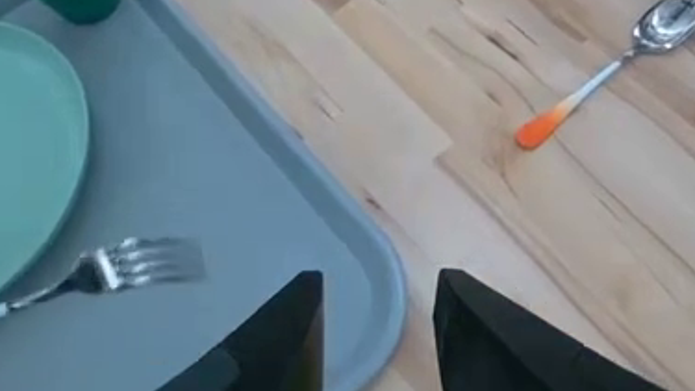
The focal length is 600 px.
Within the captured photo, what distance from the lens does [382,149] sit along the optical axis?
0.432 metres

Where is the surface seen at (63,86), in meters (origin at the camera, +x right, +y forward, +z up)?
(-0.219, 0.453, 0.084)

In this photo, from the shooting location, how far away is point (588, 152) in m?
0.418

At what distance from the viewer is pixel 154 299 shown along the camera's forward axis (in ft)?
1.308

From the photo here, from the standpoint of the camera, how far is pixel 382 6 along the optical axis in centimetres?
48.1

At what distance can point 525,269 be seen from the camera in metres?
0.390

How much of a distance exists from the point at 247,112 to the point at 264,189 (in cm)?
6.0

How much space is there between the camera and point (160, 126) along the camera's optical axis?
17.80 inches

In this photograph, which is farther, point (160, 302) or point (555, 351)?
point (160, 302)

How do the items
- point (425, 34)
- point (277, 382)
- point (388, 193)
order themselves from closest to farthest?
point (277, 382), point (388, 193), point (425, 34)

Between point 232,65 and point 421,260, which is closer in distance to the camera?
point 421,260

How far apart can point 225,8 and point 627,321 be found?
37.8cm

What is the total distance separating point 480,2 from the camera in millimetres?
474

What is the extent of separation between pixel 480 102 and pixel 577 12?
0.358 feet

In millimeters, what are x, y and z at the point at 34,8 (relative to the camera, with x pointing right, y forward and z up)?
(-274, 511, 163)

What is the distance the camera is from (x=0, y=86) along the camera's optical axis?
0.473 m

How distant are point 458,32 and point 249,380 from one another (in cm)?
43.6

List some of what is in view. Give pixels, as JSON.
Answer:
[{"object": "fork", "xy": [104, 269]}]
